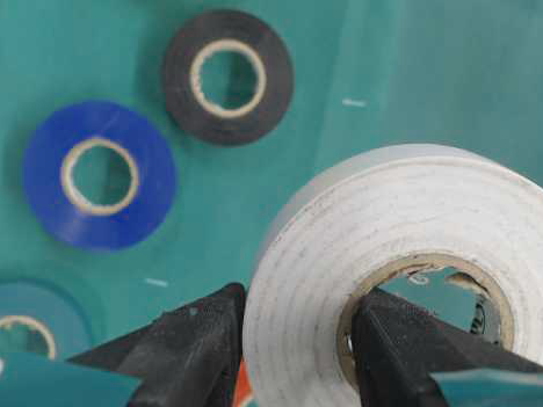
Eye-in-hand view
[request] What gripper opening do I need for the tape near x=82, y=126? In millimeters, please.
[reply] 76 millimetres
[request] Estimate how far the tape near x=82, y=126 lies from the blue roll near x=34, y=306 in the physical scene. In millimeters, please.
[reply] 97 millimetres
